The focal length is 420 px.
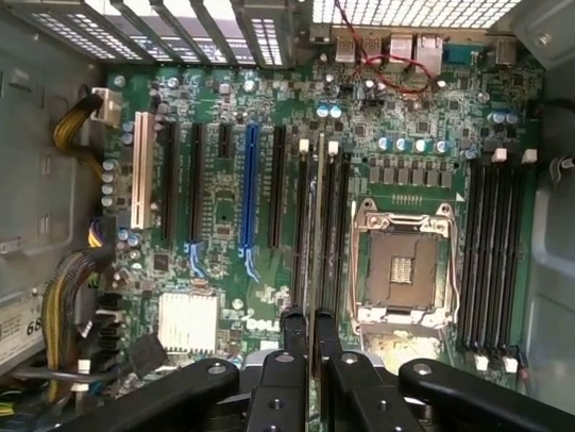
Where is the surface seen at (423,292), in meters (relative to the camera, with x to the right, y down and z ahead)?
(0.100, 0.056, 0.313)

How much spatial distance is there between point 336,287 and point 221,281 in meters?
0.087

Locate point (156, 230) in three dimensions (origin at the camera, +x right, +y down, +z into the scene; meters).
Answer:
(-0.101, 0.011, 0.321)

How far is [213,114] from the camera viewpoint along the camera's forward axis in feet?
1.025

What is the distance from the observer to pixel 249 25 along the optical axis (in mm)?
221

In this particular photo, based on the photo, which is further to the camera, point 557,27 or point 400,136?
point 400,136

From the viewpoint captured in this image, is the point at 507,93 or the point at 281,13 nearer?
the point at 281,13

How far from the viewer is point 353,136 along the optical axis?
0.309 meters

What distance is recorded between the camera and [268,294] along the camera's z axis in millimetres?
320

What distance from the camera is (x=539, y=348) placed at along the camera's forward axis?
0.961 feet

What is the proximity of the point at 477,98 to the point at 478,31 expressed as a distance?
51mm

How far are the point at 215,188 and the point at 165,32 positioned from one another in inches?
4.59

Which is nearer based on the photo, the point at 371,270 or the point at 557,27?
the point at 557,27

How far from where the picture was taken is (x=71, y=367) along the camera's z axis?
256 mm

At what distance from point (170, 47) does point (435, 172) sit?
0.665 ft

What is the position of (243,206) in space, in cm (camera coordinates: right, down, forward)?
(-3.2, -0.7, 30.6)

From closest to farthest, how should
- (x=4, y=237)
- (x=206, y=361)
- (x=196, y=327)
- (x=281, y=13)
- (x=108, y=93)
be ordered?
(x=206, y=361) → (x=281, y=13) → (x=4, y=237) → (x=108, y=93) → (x=196, y=327)

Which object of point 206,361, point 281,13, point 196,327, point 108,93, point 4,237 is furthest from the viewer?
point 196,327

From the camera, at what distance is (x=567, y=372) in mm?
260

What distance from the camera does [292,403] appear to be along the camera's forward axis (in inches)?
3.43

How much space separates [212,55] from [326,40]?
0.080 metres

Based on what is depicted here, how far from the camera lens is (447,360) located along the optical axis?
316 millimetres

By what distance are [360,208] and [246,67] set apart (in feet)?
0.445
